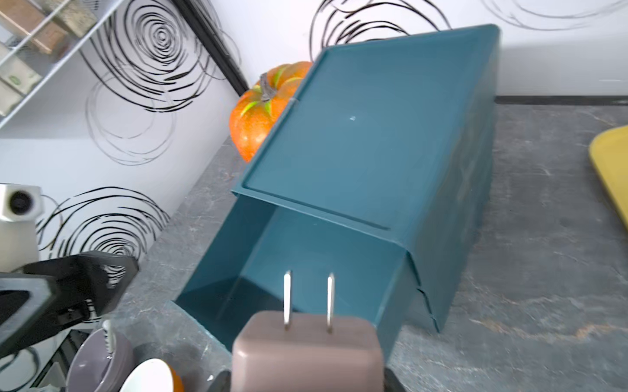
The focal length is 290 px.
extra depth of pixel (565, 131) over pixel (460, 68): 17.1cm
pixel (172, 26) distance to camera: 72.0cm
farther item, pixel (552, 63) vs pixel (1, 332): pixel (552, 63)
